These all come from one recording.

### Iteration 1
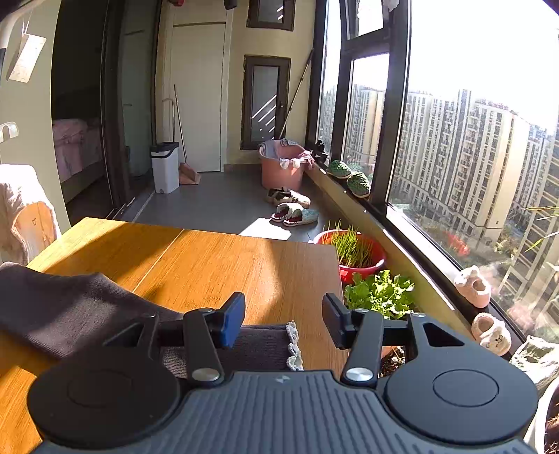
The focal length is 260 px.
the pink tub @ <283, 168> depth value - 1.87 m
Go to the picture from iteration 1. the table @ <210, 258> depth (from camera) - 0.37 m

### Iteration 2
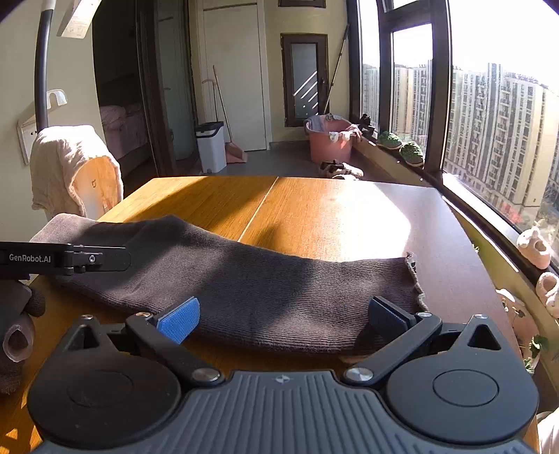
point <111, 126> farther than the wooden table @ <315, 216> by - 1.16 m
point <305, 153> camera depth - 2.17 m
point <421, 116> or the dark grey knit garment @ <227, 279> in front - The dark grey knit garment @ <227, 279>

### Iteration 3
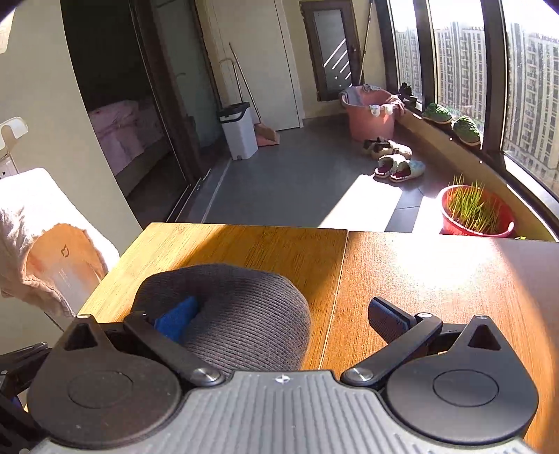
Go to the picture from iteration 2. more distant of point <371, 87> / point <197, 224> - Point <371, 87>
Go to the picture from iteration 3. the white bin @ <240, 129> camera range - 1.60 m
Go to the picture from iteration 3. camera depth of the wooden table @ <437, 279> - 0.18 m
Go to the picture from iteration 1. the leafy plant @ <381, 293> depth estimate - 0.87 m
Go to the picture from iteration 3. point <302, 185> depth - 1.36 m
